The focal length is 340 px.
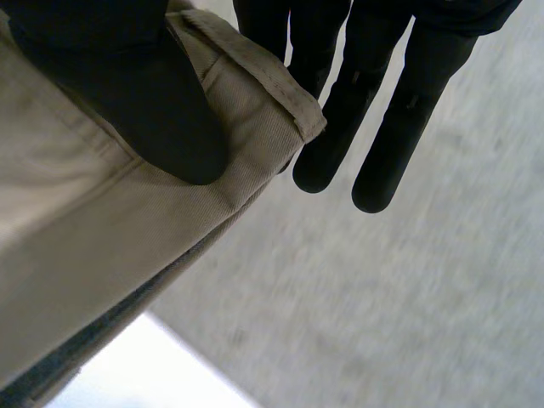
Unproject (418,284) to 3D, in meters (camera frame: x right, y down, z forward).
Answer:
(0.247, 0.137, 0.550)

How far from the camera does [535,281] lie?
521 mm

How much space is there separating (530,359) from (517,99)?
0.412 metres

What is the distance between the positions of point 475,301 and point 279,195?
36.4 cm

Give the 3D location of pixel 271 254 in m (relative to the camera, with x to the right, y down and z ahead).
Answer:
(0.005, 0.094, 0.594)

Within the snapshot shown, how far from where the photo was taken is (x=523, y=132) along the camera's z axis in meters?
0.537

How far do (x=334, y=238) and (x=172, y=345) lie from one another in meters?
0.339

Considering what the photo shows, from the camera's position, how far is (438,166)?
557mm

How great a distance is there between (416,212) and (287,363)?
13.34 inches

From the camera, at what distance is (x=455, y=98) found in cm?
55.8

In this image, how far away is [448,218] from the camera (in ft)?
1.801

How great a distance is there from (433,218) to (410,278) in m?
0.106

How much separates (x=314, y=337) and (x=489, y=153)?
42.2cm

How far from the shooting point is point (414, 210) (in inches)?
22.01

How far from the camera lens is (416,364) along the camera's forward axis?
0.543 m

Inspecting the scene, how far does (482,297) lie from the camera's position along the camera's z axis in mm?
533

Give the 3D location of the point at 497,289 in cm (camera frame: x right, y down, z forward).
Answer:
(36.5, 14.1, 52.9)

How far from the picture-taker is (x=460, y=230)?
54.5 cm
